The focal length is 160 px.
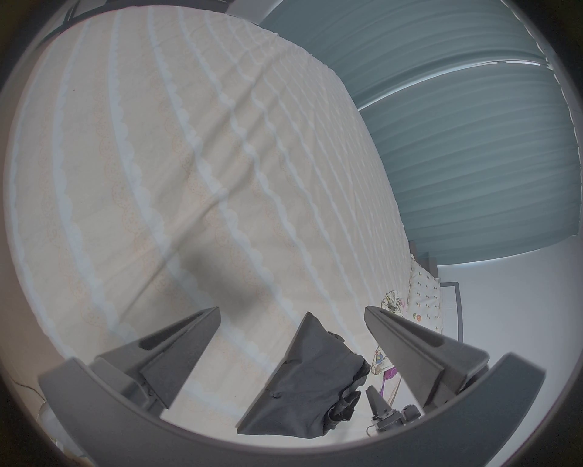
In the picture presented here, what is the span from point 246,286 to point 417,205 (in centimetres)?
168.4

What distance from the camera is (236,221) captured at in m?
0.182

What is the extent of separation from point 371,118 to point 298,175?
1378 millimetres

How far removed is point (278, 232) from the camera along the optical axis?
0.225 meters

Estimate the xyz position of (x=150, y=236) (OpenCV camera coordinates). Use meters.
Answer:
(-0.128, 0.003, 0.113)

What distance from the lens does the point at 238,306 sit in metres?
0.167

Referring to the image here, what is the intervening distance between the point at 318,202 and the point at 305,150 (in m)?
0.114

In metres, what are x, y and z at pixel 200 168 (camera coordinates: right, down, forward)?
(-0.104, -0.074, 0.157)

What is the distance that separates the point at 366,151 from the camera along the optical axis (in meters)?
0.682

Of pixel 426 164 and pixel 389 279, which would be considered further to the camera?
pixel 426 164

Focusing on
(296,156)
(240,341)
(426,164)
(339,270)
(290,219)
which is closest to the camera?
(240,341)

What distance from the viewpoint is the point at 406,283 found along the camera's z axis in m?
0.933

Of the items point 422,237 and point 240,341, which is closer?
point 240,341

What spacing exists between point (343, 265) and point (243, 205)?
0.253 meters

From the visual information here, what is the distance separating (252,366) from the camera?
16.0 centimetres

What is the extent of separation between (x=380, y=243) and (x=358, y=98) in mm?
1302

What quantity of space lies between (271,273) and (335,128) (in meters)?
0.513

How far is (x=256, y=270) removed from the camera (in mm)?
191

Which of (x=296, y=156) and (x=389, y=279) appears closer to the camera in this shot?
(x=296, y=156)

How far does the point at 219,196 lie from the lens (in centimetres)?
17.0

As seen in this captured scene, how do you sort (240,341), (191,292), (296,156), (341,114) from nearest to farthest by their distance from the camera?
(191,292) < (240,341) < (296,156) < (341,114)

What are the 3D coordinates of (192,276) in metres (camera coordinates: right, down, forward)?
(-0.098, 0.042, 0.138)

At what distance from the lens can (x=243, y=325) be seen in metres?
0.166
